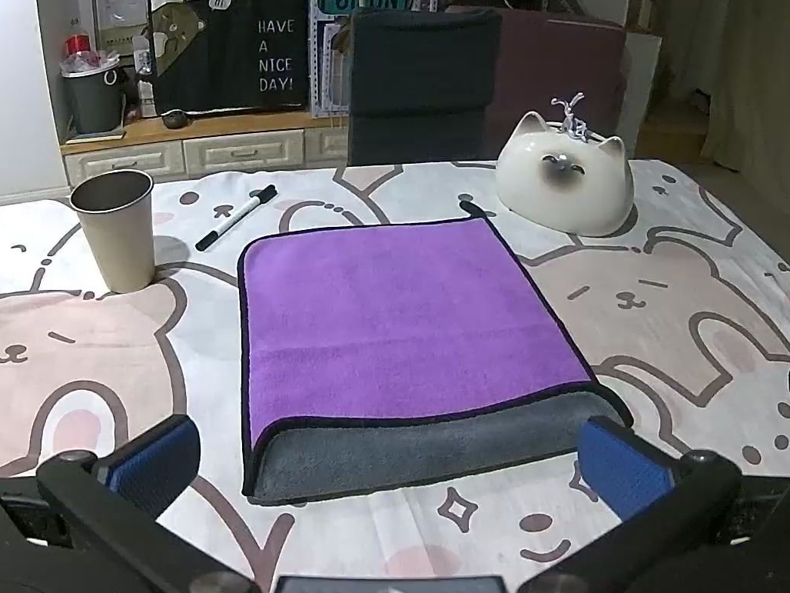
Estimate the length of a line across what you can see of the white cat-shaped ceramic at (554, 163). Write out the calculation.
Actual size ≈ 17.5 cm
Edge pixels: (519, 122), (614, 232)
Apparent size = √((614 - 519)² + (232 - 122)²) = 145 px
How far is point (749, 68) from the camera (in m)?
2.47
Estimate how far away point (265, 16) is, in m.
1.96
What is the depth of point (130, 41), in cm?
212.9
